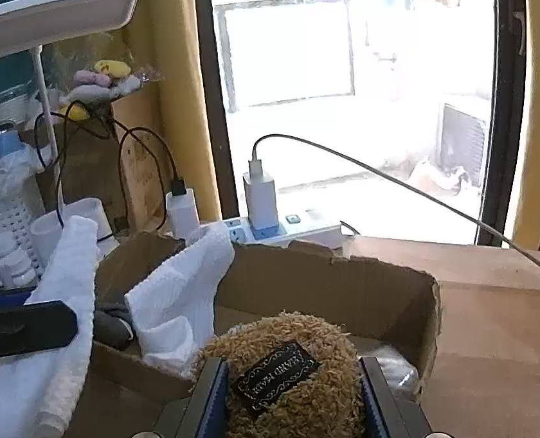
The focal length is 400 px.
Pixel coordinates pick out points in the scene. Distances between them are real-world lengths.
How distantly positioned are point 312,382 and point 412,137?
2038 millimetres

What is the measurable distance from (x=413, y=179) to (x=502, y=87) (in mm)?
1128

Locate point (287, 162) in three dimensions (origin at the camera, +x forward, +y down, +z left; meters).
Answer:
(2.205, -0.316, -0.097)

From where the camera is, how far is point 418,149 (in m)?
1.97

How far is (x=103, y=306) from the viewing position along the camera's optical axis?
288mm

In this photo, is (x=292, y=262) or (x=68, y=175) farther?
(x=68, y=175)

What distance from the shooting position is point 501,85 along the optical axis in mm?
940

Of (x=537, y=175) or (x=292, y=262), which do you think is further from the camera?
(x=537, y=175)

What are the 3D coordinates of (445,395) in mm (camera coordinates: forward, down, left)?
(234, 120, -121)

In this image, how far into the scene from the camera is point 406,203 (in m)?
2.00

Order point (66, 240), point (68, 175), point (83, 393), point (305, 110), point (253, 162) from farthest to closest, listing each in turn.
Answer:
point (305, 110), point (68, 175), point (253, 162), point (83, 393), point (66, 240)

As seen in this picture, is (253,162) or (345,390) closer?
(345,390)

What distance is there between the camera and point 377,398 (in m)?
0.09

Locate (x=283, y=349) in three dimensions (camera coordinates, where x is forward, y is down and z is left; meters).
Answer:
(0.114, 0.039, -0.004)

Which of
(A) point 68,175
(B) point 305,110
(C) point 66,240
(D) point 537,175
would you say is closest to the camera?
(C) point 66,240

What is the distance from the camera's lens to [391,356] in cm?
20.7

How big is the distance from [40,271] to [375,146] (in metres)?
1.93

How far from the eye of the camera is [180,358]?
0.709 ft

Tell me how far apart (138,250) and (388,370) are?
0.812 ft

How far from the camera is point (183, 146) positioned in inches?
22.46

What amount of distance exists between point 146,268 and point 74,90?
0.886ft

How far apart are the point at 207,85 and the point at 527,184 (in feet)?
2.35

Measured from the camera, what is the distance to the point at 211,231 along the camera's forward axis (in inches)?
11.98
